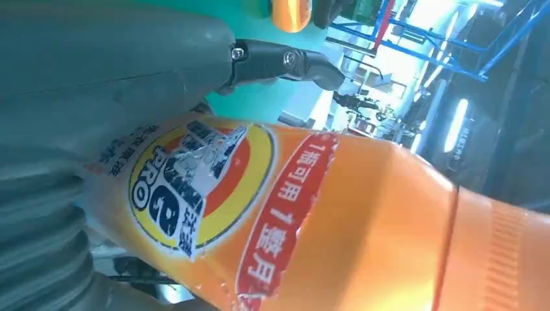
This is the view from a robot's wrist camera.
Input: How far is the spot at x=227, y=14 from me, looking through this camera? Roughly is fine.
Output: ~0.44 metres
